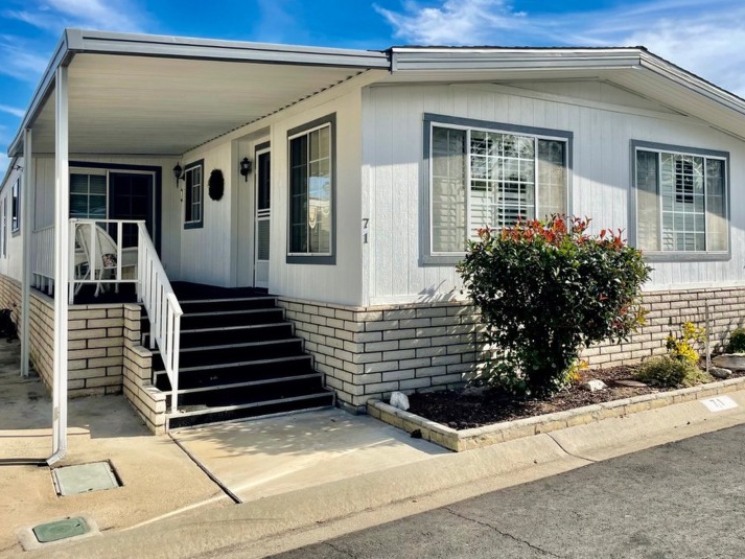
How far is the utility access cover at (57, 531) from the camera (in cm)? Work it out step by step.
Edges: (34, 536), (87, 524)
Physical size ≈ 30.9 cm
Size in pixels = √((87 - 34)² + (536 - 524)²) = 54 px
Focal length ≈ 690 px
Depth = focal length · physical size / size in pixels = 690 · 30.9 / 54 = 394.8 cm
